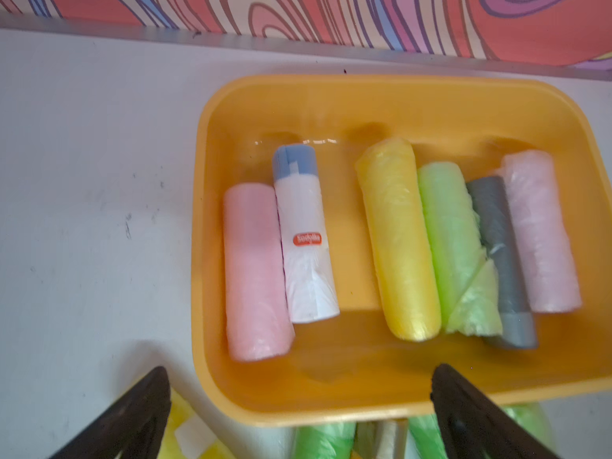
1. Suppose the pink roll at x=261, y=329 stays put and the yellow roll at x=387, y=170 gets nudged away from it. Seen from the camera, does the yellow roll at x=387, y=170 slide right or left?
Right
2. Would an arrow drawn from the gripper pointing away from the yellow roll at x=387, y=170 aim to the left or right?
Left
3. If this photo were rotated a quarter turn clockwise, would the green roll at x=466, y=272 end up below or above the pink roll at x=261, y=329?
Below
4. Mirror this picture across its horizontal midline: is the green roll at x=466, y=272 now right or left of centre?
Right
